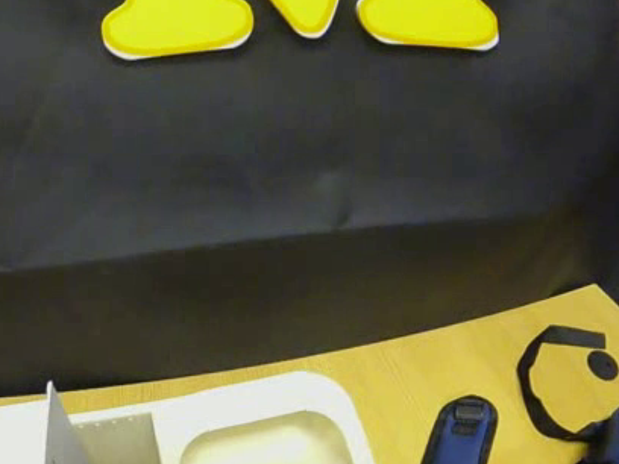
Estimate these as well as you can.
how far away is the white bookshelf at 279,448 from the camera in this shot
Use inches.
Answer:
Around 9.1 inches.
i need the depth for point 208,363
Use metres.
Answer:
Around 0.468 metres.
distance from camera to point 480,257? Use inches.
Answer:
Around 20.3 inches.
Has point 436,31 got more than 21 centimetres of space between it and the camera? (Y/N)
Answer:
Y.
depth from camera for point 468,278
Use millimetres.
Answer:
Around 535 millimetres.
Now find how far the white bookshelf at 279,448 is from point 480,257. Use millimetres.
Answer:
Around 365 millimetres.
